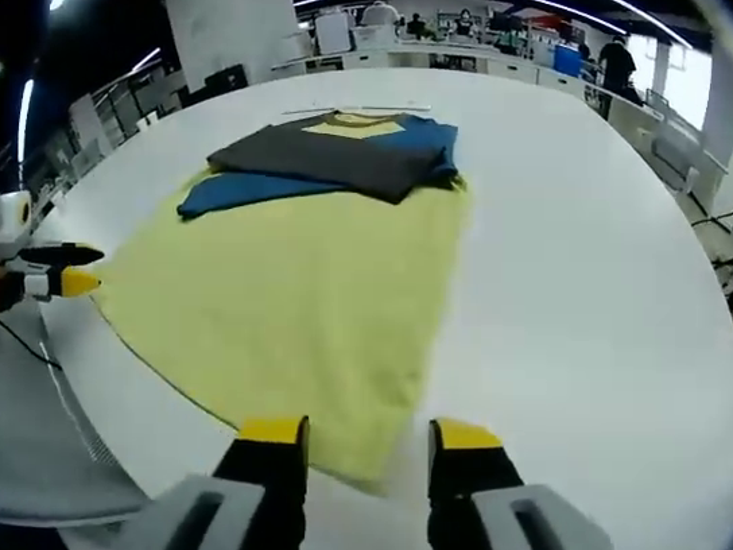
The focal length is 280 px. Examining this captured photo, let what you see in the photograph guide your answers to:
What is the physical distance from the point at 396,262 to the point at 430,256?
0.077 feet

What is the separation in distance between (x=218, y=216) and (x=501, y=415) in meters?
0.289

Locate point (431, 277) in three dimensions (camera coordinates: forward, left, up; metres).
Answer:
(0.177, -0.041, -0.001)

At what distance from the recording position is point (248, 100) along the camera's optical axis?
2.419 feet

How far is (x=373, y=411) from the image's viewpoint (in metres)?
0.124

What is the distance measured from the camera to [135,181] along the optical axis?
443 mm

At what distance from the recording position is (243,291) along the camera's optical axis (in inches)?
7.31

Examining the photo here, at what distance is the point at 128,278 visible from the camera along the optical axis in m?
0.218

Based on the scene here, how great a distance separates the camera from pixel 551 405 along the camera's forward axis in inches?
4.47

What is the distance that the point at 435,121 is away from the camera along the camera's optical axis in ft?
1.157

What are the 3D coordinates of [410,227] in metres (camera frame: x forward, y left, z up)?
(0.211, -0.033, 0.036)

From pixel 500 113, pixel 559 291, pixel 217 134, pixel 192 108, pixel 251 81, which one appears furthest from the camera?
pixel 251 81

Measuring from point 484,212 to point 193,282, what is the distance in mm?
246

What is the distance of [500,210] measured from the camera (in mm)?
219

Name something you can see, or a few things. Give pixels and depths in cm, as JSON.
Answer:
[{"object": "yellow rectangular template", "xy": [311, 283], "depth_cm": 18.3}, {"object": "folded grey-and-blue cloth garment", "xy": [325, 155], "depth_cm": 30.2}]

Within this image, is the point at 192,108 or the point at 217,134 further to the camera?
the point at 192,108

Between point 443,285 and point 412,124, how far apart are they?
11.01 inches

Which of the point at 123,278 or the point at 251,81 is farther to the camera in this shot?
the point at 251,81
